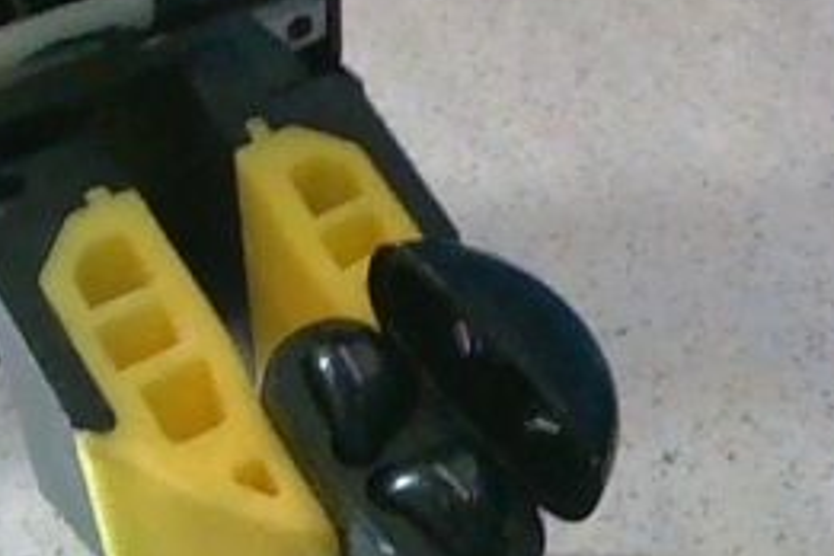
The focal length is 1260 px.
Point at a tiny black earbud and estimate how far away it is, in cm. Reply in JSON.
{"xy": [448, 490], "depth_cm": 16.1}
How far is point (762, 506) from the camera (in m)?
0.42
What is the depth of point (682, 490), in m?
0.42
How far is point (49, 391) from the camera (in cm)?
17.1
